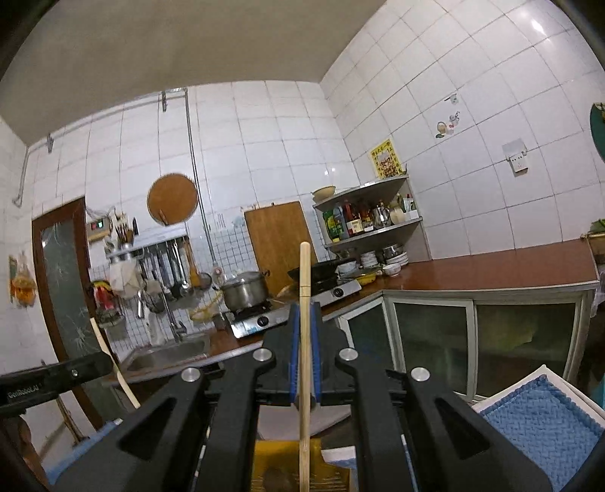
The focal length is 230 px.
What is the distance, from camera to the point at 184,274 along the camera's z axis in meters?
1.282

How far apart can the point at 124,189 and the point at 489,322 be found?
7.157ft

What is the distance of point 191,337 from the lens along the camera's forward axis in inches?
48.21

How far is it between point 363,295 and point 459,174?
94.5 cm

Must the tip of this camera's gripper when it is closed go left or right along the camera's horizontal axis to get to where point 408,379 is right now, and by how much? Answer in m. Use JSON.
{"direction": "right", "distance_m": 0.035}

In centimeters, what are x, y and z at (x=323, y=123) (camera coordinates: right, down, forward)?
(19.4, -117.4, 195.2)

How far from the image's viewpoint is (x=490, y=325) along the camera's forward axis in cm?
65.8

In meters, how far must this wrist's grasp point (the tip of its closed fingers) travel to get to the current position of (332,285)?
1.161

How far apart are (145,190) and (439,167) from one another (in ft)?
6.468

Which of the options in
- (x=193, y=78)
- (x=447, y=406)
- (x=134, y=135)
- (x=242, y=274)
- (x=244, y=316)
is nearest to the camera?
(x=447, y=406)

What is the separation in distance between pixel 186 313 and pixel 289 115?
5.808 ft

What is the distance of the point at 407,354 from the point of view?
1147 millimetres

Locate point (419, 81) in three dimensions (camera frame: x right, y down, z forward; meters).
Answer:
(0.779, -1.113, 1.111)

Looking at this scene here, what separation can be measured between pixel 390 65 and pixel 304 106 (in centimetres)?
91.3

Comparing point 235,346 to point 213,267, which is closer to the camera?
point 235,346

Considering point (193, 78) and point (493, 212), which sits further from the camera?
point (193, 78)

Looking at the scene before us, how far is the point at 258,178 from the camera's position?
5.375 feet

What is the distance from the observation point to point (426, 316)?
982 millimetres

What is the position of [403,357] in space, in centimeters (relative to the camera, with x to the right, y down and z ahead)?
(58.7, 63.9, 117.1)

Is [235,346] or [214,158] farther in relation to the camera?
[214,158]

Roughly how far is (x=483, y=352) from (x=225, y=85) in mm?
2556

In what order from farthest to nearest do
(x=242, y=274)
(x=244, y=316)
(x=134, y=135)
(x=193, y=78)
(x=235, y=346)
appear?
(x=193, y=78) → (x=134, y=135) → (x=242, y=274) → (x=244, y=316) → (x=235, y=346)

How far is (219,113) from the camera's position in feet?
5.152

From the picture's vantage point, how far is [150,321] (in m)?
1.172

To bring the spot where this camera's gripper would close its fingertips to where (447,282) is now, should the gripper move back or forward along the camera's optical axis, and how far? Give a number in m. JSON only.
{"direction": "forward", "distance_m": 0.775}

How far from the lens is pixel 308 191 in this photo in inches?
70.27

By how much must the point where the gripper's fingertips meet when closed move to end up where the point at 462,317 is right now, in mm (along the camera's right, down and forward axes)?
(661, 247, 642)
